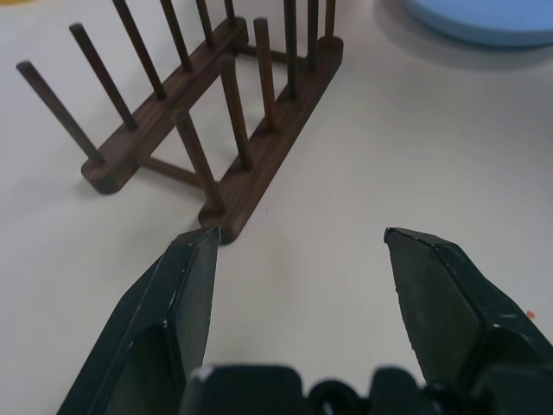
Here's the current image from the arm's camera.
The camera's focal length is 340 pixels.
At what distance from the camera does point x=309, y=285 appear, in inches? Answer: around 7 in
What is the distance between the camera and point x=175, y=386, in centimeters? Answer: around 7 cm
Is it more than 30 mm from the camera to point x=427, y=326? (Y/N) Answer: Y
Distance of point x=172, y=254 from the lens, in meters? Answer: around 0.08 m
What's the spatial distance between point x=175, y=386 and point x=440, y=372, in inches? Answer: around 2 in
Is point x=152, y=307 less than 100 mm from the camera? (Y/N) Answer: Y
